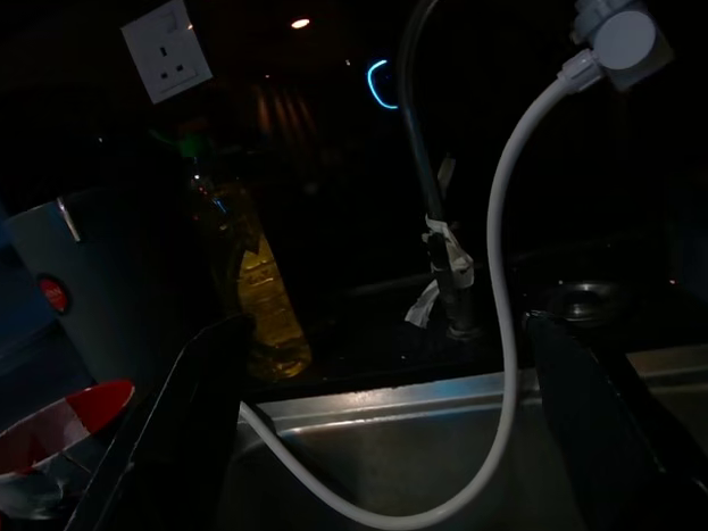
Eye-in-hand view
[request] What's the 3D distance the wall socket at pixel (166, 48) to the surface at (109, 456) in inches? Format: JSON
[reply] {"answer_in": 19.8}
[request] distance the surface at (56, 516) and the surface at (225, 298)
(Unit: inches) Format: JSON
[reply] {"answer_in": 9.1}
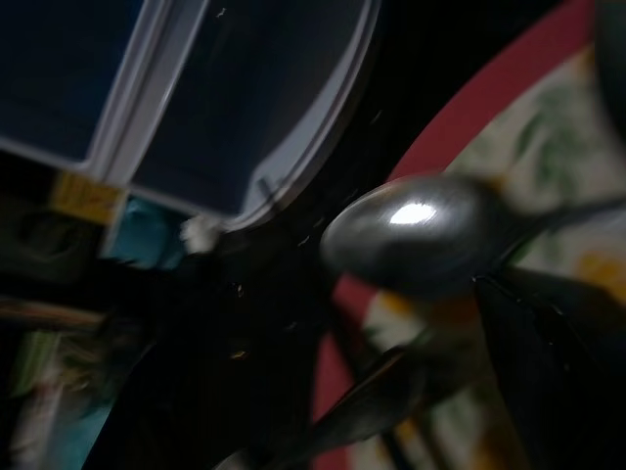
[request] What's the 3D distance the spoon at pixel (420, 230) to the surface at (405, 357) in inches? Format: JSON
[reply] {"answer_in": 1.8}
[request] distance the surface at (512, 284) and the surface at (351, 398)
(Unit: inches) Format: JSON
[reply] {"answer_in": 1.8}
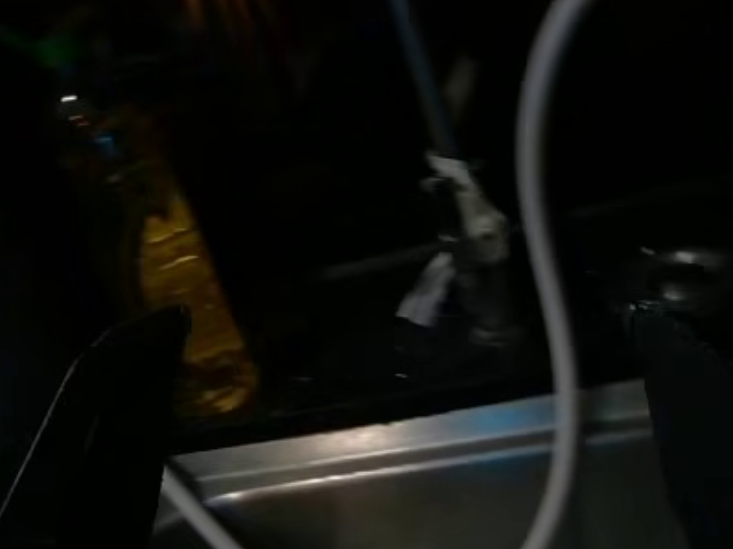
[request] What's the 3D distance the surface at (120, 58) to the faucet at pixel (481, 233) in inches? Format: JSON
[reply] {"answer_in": 11.1}
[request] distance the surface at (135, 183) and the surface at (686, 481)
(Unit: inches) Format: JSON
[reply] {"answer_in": 16.3}
